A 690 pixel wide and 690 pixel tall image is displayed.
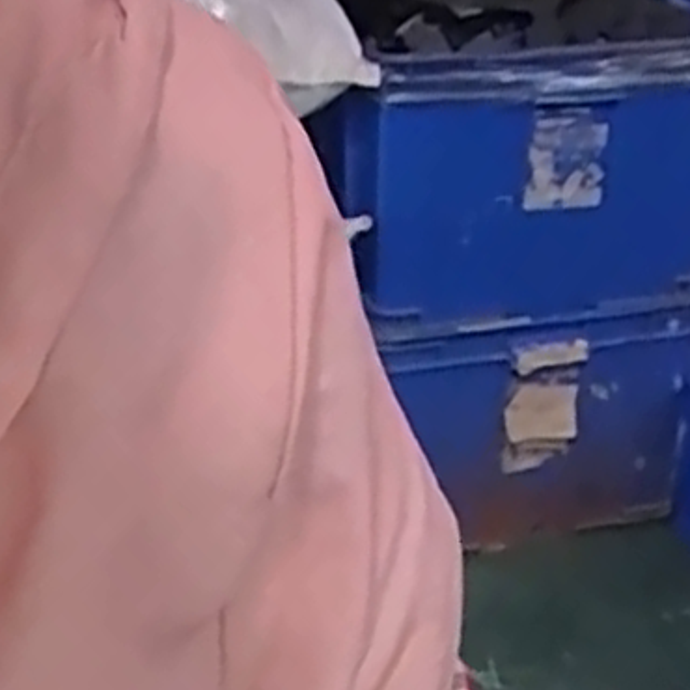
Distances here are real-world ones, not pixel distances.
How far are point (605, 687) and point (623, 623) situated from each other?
13.2cm

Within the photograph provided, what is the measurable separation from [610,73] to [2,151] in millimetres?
1203

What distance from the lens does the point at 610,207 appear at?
1.447 metres

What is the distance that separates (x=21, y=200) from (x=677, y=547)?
1.508 metres

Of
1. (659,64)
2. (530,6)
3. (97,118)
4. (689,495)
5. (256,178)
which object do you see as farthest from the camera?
(689,495)

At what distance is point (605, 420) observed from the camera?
1.600 m

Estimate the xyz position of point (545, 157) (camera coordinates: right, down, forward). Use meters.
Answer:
(0.224, -0.209, 1.385)

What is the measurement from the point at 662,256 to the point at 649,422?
230 mm

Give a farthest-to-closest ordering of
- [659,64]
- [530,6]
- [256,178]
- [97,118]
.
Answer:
[659,64]
[530,6]
[256,178]
[97,118]

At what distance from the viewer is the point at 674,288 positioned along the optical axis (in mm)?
1490

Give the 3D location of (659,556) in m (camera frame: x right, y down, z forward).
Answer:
(0.399, 0.269, 1.587)

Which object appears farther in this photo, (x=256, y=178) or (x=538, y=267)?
(x=538, y=267)

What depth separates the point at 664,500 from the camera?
1.593 metres

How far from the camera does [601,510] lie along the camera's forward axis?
1633mm

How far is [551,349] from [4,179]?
132.5 centimetres

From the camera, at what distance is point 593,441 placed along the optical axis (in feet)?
5.287

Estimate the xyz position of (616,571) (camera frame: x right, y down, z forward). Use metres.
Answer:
(0.347, 0.289, 1.599)

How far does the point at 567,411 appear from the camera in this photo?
151.4cm

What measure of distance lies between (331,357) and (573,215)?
4.114 ft

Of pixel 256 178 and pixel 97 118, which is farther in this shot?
pixel 256 178

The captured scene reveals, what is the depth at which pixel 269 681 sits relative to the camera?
238 mm

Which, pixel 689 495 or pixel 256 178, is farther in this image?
pixel 689 495

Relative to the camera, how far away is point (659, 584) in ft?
5.170
